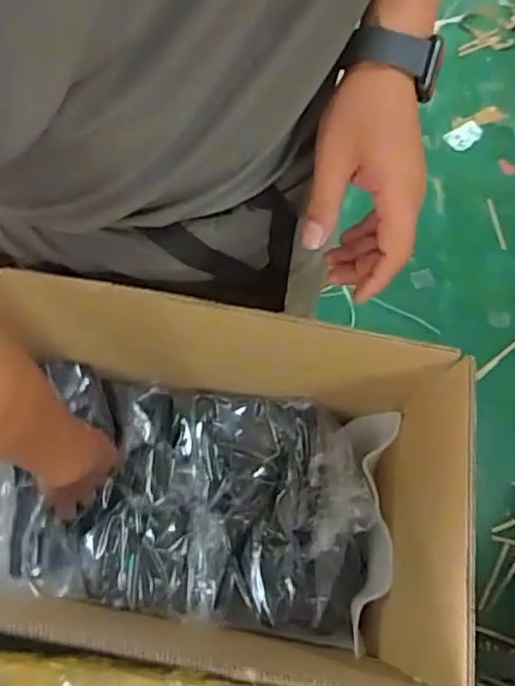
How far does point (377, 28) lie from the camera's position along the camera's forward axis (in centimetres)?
40.2

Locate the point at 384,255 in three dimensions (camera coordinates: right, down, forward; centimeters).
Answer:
(8.5, -6.0, 42.5)

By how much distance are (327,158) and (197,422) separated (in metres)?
0.40

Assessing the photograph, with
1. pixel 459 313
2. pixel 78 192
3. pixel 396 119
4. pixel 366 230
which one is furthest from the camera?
pixel 459 313

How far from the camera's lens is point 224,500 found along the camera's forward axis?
717 millimetres

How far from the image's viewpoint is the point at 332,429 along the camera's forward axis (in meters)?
0.74

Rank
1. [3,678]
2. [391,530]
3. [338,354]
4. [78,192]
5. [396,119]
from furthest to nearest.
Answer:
[338,354] → [391,530] → [3,678] → [396,119] → [78,192]

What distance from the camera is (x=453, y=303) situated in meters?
1.56

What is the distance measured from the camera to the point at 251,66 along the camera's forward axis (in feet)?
1.05

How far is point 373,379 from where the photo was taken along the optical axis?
2.345 ft

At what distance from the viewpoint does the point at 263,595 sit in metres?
0.68

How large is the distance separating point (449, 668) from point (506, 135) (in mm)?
1548

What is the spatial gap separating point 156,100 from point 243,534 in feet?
1.74

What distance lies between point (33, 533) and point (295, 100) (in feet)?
1.69

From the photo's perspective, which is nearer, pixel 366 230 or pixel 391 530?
pixel 366 230

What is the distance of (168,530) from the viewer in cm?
71.9

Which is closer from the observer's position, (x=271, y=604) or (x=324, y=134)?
(x=324, y=134)

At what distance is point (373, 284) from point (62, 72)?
263 millimetres

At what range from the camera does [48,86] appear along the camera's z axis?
0.802ft

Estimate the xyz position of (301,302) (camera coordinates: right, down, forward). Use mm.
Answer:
(49, -48, 717)

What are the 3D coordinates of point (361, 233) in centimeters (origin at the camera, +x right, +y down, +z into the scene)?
(8.0, -8.6, 48.7)

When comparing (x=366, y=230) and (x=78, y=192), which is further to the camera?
(x=366, y=230)

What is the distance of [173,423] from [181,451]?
4.9 cm
